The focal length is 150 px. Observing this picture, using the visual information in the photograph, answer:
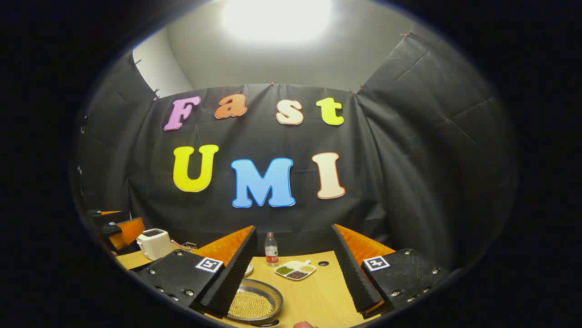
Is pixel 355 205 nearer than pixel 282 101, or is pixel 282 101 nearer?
pixel 355 205

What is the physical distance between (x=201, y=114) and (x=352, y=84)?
2085 mm

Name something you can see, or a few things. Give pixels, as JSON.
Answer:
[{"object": "table", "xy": [318, 296]}, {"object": "water bottle", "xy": [271, 248]}]

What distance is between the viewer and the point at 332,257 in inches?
24.08

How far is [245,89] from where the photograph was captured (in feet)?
3.00

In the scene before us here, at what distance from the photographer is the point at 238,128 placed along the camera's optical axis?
84.0cm

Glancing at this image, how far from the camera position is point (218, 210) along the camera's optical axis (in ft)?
2.31

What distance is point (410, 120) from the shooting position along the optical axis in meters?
0.57

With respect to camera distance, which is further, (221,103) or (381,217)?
(221,103)

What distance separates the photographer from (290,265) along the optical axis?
1.797 feet

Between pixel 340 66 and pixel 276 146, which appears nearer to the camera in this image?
pixel 276 146

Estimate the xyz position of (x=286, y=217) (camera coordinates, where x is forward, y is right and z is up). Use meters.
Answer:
(0.731, -0.031, -0.300)

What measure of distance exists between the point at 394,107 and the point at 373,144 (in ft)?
1.06

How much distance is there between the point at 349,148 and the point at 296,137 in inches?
13.50

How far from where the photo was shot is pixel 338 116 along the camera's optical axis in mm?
939

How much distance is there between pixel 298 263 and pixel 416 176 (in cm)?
76.0

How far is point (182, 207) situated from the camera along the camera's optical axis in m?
0.67

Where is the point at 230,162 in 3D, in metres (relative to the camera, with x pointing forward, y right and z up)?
(0.783, -0.351, 0.033)
